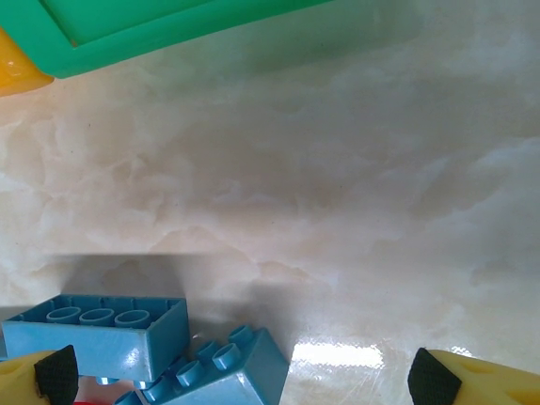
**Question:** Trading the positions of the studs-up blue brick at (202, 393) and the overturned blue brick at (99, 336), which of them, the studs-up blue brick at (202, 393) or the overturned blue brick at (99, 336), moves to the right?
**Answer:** The overturned blue brick

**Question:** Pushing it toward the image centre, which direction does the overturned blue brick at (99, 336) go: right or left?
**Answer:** Right

